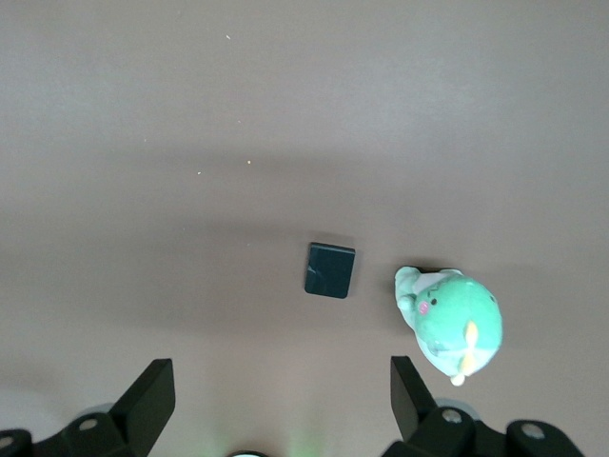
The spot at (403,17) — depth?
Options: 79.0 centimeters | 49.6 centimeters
49.6 centimeters

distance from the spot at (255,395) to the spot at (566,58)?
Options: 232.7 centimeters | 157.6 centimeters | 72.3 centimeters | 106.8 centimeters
72.3 centimeters

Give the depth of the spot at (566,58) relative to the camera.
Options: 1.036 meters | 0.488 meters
0.488 meters

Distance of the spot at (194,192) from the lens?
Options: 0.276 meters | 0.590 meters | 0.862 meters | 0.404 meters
0.590 meters

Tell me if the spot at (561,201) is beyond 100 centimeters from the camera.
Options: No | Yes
No

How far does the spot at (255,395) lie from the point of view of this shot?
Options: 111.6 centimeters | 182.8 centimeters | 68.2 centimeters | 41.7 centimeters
68.2 centimeters

